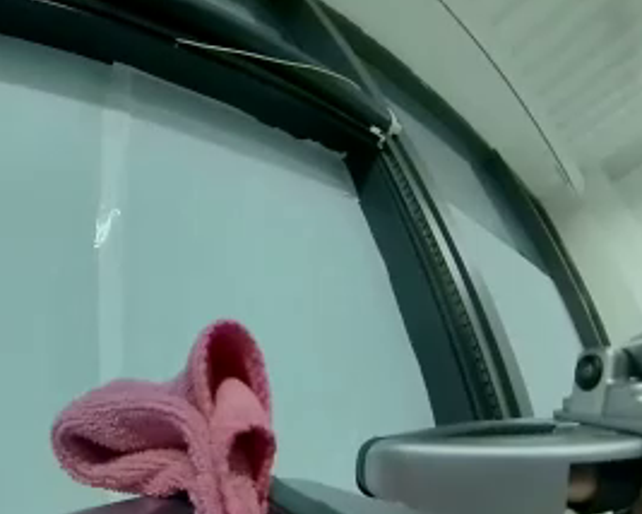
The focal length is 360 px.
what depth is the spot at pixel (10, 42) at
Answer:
Approximately 295 mm
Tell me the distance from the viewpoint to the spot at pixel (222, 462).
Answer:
Approximately 79 mm
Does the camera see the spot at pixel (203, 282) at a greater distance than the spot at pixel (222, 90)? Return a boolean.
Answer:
False
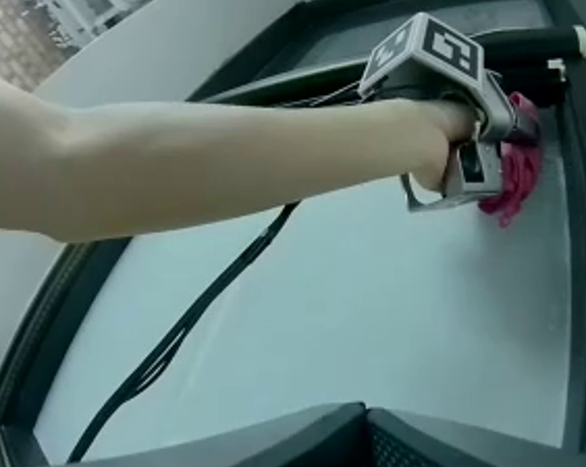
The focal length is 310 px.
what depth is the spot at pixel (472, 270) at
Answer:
Approximately 272 mm
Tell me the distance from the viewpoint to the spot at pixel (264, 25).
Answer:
Approximately 1096 mm
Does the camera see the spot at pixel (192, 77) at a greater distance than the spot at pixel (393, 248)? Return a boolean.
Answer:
True
